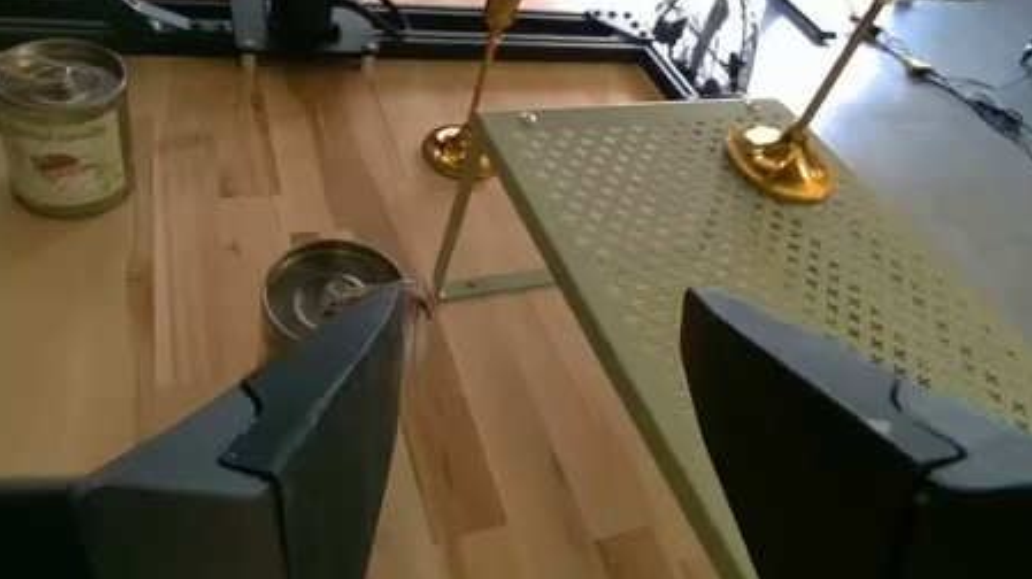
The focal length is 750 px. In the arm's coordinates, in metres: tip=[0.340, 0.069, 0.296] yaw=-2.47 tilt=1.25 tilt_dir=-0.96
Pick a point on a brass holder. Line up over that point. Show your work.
Brass holder: at (775, 159)
Spot straight below the gripper: below the picture
Offset right in the picture ≈ 0.186 m
Offset up in the picture ≈ 0.270 m
Picture right, in the arm's axes = (cos(yaw), sin(yaw)) = (cos(-2.47), sin(-2.47)) = (-0.783, -0.622)
Picture up, in the arm's axes = (-sin(yaw), cos(yaw)) = (0.622, -0.783)
Move = offset right × picture right + offset up × picture up = 0.186 × (-0.783, -0.622) + 0.270 × (0.622, -0.783) = (0.022, -0.327) m
Target = tip + move = (0.340, 0.069) + (0.022, -0.327) = (0.362, -0.258) m
Length of the move = √(0.022² + (-0.327)²) = 0.328 m
Lined up to begin with (within 0.02 m)? 0.328 ≥ 0.02, so no
